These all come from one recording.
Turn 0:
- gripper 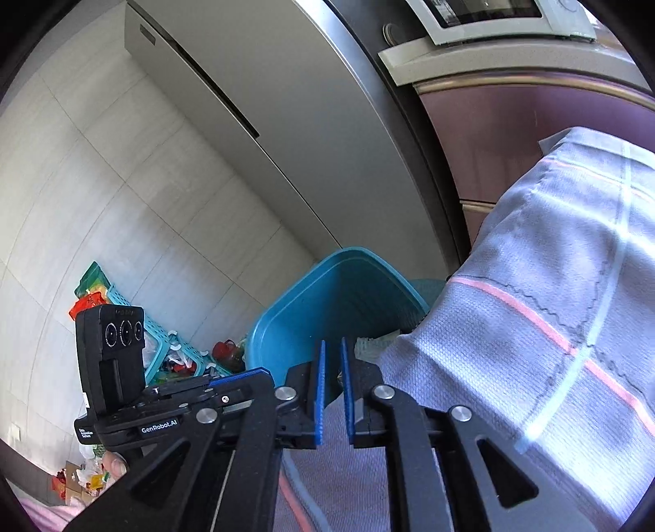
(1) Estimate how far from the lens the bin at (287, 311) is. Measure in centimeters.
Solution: Close to 33.3 centimeters.
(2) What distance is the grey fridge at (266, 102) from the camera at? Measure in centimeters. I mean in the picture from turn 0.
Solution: About 54.6 centimeters.
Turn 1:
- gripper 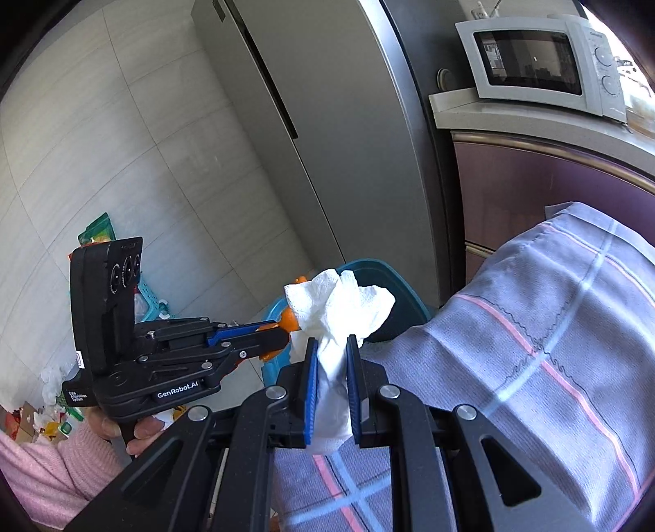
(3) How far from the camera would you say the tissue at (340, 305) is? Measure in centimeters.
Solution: 13.5 centimeters or so.
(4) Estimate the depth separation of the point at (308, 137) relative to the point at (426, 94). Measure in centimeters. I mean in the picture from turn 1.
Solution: 30.6 centimeters farther.
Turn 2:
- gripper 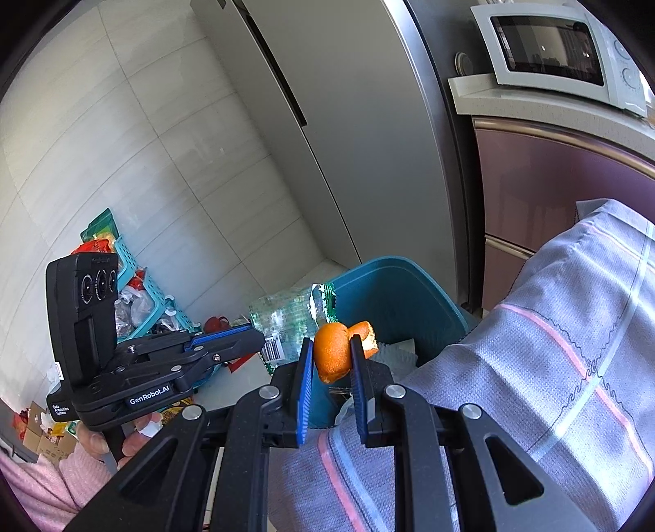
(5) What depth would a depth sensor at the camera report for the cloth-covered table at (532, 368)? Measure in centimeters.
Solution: That's 10.8 centimeters.
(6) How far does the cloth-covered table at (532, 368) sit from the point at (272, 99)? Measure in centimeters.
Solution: Looks like 104.4 centimeters.
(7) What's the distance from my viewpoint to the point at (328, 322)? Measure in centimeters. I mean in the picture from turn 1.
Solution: 12.2 centimeters from the camera.
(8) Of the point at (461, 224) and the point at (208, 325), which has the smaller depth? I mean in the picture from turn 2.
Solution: The point at (461, 224), by the look of it.
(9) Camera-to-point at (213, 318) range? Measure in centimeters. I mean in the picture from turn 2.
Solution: The depth is 129.5 centimeters.
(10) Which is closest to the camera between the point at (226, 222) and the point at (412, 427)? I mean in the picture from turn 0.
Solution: Going with the point at (412, 427).
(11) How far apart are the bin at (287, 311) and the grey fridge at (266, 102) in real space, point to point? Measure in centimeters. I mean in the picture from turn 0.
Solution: It comes to 58.8 centimeters.
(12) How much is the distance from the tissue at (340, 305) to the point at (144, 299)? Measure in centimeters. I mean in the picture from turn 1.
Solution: roughly 111.2 centimeters
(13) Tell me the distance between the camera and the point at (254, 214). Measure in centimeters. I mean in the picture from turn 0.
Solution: 127.0 centimeters from the camera.
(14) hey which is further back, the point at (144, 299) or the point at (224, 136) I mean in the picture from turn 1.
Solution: The point at (224, 136).
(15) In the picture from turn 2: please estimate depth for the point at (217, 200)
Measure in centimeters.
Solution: I'd estimate 110.9 centimeters.
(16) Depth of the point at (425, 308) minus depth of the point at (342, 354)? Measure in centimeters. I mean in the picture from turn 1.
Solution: Approximately 15.0 centimeters.
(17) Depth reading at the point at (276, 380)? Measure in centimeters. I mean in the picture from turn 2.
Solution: 8.9 centimeters from the camera.
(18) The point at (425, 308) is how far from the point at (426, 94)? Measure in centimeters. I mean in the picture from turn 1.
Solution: About 51.9 centimeters, straight-line.
